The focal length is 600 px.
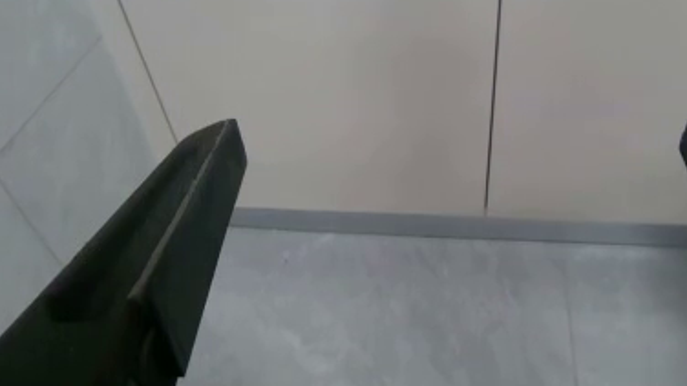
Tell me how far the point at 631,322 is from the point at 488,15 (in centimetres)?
51.4

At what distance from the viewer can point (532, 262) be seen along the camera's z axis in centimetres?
92.6

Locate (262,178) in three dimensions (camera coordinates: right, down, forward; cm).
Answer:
(-11.1, -2.1, 85.9)

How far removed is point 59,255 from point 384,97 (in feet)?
1.307

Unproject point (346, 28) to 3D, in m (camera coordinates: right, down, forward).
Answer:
(0.004, -0.181, 0.657)

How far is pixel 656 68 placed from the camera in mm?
620

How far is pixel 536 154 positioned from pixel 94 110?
0.536 meters

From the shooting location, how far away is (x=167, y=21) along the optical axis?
69.2cm

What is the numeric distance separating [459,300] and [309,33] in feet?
1.532

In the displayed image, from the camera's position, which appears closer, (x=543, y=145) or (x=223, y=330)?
(x=543, y=145)

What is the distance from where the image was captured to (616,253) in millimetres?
912

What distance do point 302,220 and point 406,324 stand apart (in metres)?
0.249

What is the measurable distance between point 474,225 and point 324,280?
254mm

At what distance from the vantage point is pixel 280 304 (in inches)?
37.27

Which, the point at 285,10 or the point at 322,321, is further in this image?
the point at 322,321

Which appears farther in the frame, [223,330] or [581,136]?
[223,330]

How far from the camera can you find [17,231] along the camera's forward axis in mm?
630

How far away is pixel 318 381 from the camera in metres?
0.859

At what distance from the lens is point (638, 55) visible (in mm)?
613

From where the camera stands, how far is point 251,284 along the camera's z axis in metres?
0.977

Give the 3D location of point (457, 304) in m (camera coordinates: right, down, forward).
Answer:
(0.175, 0.170, 0.901)
